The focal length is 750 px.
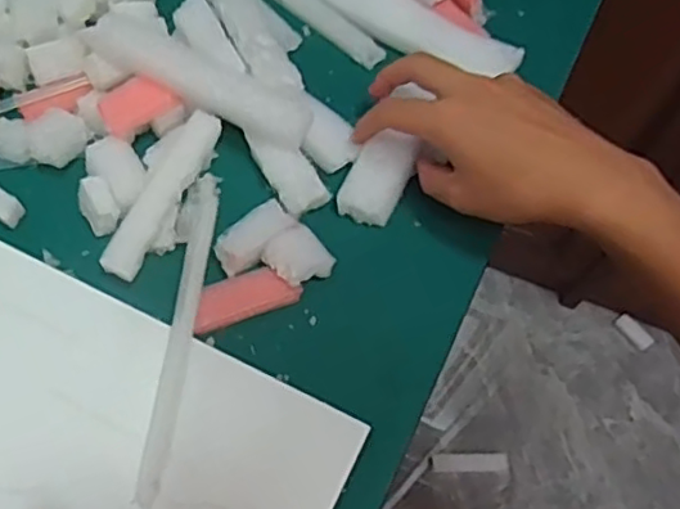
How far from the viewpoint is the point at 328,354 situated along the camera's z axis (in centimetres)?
48.6

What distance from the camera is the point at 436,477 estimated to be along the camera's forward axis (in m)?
1.135

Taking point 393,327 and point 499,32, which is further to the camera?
point 499,32

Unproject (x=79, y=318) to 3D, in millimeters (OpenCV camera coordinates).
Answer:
(-156, 38, 430)

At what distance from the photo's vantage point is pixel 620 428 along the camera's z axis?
1.221 m

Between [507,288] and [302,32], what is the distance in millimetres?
851

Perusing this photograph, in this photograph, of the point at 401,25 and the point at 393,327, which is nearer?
the point at 393,327

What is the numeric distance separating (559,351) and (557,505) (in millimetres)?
260

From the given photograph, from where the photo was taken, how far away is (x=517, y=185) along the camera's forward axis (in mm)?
418

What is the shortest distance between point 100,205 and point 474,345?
0.940 metres

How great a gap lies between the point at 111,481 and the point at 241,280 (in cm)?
14.1

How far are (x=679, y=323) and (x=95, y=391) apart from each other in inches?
12.51

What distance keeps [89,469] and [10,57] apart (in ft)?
0.951

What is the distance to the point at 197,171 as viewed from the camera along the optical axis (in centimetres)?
47.0

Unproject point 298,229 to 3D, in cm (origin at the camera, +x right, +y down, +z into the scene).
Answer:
(-2.6, -1.5, 46.1)

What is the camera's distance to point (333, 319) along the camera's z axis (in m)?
0.489

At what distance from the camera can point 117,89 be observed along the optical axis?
1.587 feet

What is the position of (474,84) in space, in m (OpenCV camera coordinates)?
(0.074, -0.096, 0.448)

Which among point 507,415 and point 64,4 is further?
point 507,415

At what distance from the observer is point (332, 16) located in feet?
1.846

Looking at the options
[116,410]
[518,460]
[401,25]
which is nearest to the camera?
[116,410]

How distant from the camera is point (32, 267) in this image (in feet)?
1.441

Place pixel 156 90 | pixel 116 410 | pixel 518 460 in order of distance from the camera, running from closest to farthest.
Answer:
pixel 116 410 → pixel 156 90 → pixel 518 460
